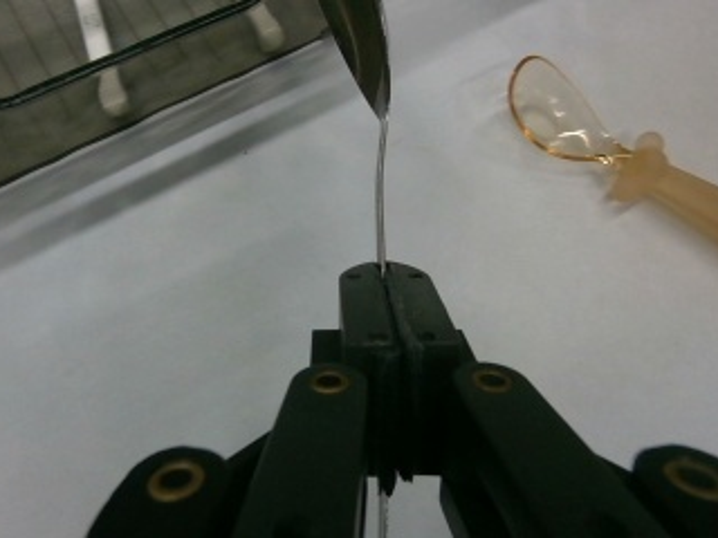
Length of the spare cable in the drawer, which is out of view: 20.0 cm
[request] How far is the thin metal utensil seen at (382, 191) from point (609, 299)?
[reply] ~3.2 inches
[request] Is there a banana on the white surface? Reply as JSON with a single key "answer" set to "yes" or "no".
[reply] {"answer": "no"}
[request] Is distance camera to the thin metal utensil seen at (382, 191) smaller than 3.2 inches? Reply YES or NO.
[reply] NO
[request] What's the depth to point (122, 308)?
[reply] ~5.4 inches
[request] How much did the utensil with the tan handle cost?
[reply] Can't tell from the photo
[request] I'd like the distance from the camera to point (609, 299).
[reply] ~6.3 inches
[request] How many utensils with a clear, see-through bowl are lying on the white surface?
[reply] Just one
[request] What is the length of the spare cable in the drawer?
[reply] The spare cable in the drawer is 20.0 cm long.
